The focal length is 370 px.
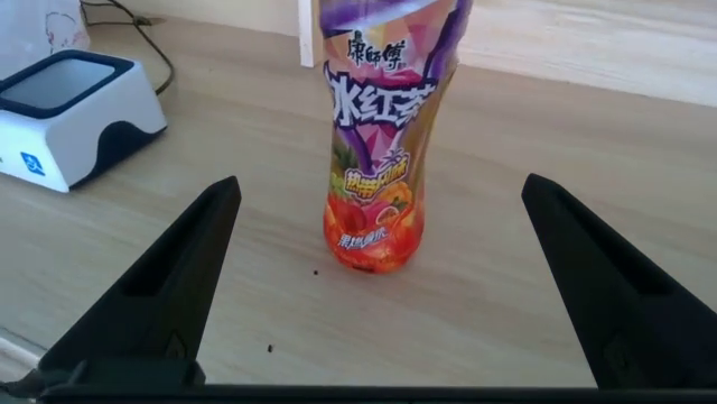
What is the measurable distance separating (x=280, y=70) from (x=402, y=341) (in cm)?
37.8

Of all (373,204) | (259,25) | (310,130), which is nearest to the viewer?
(373,204)

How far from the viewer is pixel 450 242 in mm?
251

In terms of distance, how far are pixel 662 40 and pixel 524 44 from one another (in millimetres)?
135

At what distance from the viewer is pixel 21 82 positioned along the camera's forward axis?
28.7 cm

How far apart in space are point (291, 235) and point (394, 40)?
16.0 cm

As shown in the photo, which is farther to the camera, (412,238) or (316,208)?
(316,208)

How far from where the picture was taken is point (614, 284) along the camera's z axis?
0.08m

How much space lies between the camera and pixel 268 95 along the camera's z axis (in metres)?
0.41

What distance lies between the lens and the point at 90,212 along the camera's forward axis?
262 mm

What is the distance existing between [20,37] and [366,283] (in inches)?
17.32

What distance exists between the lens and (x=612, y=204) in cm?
28.8

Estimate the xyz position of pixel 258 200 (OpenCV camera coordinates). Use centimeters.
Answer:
(-7.6, -0.2, 27.8)

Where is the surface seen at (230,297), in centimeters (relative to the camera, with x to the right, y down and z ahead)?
(-7.4, 5.5, 21.4)

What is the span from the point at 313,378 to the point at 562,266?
0.436 feet

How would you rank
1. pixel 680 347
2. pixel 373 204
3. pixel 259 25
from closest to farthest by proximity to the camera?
pixel 680 347 → pixel 373 204 → pixel 259 25

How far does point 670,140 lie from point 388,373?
37.2cm

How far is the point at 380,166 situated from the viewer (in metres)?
0.17

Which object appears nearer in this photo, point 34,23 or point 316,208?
point 316,208

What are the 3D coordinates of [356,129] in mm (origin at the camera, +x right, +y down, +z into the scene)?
(0, -31, 157)

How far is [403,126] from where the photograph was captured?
156mm

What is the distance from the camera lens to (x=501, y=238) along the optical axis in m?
0.26

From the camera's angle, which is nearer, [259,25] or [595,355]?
[595,355]
